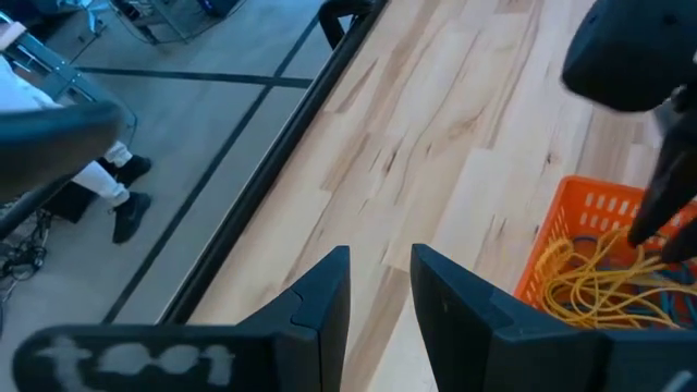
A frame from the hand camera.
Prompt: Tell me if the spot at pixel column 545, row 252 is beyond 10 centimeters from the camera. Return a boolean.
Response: True

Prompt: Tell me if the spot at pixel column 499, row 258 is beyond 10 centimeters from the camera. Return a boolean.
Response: True

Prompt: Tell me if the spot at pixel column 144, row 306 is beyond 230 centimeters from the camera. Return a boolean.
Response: False

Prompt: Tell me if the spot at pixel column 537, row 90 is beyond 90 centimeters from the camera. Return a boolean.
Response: False

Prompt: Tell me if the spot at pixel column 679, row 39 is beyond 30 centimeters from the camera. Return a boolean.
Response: False

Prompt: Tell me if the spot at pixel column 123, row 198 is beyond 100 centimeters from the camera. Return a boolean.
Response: True

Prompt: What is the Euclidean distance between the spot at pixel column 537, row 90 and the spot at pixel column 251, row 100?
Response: 214.1 centimeters.

